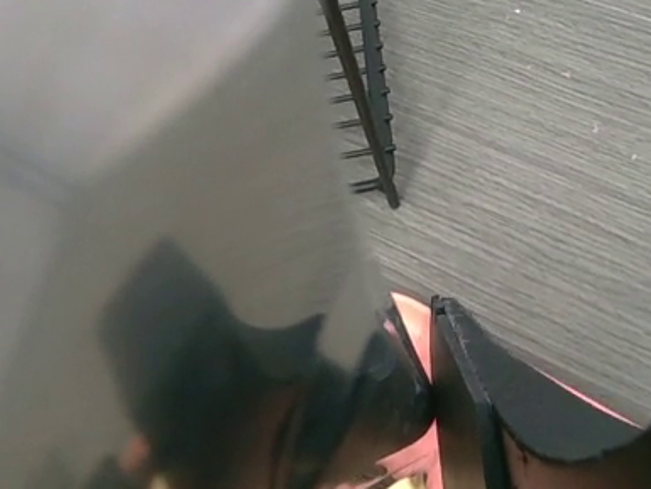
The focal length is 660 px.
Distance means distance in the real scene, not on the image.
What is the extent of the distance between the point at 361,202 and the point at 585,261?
0.101m

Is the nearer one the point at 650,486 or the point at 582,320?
the point at 650,486

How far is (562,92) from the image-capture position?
0.972ft

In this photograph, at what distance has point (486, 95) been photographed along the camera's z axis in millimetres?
305

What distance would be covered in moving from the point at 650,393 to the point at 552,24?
176mm

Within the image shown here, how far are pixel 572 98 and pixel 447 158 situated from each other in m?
0.064

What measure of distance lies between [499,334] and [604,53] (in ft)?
0.469

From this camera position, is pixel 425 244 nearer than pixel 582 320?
No

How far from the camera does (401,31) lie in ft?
1.076

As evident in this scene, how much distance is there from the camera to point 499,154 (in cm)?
29.3

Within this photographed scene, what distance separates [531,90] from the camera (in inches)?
11.82

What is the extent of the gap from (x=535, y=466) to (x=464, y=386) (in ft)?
0.128

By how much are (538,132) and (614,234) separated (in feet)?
0.188

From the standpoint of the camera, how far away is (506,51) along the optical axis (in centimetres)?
31.0

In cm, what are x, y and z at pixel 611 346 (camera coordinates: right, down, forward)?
(11.3, 4.0, 25.6)

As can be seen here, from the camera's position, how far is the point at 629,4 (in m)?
0.304

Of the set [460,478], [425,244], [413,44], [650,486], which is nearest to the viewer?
[650,486]

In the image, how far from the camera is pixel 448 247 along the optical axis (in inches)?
11.20

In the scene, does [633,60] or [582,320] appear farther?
[633,60]

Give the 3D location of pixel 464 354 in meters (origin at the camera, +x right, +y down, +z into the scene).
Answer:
(0.021, 0.017, 0.099)

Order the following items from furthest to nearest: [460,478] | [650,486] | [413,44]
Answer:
1. [413,44]
2. [460,478]
3. [650,486]

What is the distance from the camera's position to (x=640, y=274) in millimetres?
262

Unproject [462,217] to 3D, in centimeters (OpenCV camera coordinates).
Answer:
(6.0, -1.2, 28.7)
